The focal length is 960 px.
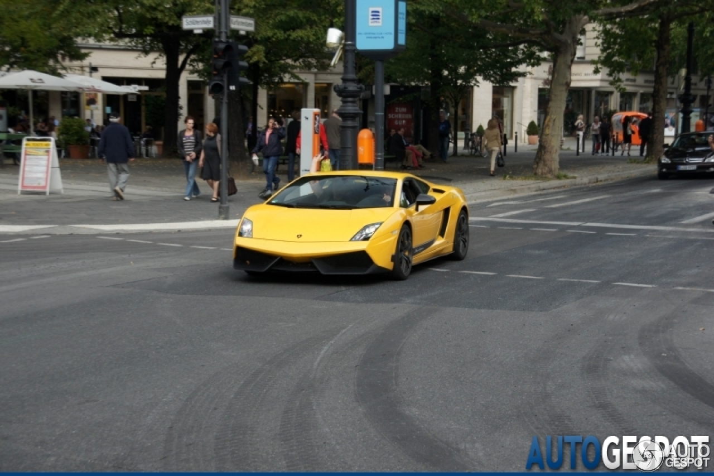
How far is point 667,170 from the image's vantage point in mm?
30312

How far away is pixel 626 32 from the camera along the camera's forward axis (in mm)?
37438

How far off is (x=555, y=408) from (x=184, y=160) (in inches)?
644

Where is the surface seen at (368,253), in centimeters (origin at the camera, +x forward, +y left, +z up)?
(1068, -13, -17)

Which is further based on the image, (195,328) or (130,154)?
(130,154)

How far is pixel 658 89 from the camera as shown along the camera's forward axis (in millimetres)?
37906

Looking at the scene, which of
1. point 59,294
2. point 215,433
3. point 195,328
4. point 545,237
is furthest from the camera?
point 545,237

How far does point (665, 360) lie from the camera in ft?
24.7

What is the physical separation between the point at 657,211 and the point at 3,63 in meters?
20.3

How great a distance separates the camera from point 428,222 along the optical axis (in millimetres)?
12242

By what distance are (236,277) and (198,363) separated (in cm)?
424

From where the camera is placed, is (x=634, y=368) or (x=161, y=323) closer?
(x=634, y=368)

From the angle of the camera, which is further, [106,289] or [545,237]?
[545,237]

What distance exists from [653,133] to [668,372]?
33027mm

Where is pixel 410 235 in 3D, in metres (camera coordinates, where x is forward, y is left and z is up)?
(11.62, -0.65, 0.03)

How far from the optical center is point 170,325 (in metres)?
8.66

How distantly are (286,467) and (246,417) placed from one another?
97 centimetres

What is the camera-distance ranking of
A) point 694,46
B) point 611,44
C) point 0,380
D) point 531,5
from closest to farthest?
point 0,380 → point 531,5 → point 611,44 → point 694,46

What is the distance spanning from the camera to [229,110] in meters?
27.3

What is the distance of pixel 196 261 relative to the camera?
12812 millimetres

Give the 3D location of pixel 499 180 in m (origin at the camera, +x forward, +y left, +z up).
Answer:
(28.27, -4.19, 1.69)

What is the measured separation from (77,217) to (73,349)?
35.8ft

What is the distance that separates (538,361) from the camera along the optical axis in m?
7.48
